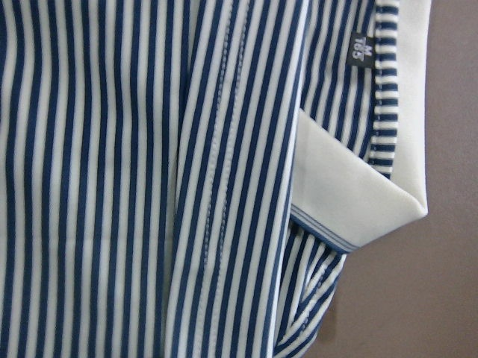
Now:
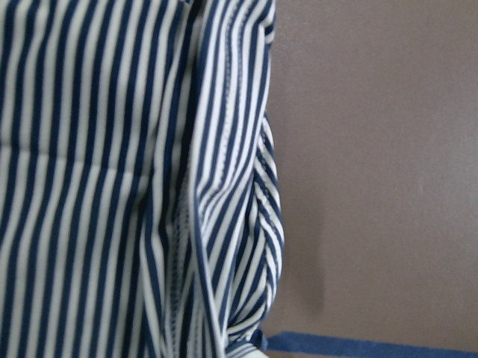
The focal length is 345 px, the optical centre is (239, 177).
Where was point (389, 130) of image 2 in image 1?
out of view
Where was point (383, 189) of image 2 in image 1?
out of view
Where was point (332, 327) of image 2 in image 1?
out of view
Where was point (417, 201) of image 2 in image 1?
out of view
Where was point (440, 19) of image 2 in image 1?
out of view
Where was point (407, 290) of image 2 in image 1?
out of view
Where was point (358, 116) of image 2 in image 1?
out of view
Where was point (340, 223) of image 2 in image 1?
out of view
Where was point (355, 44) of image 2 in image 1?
out of view
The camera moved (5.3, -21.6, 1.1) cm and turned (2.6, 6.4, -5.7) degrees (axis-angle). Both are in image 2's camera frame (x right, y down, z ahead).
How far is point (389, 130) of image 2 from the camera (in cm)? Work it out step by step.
In image 1: out of view, so can't triangulate
Depth ≈ 18.5 cm
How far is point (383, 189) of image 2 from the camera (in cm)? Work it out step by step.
In image 1: out of view, so can't triangulate
Depth ≈ 18.4 cm
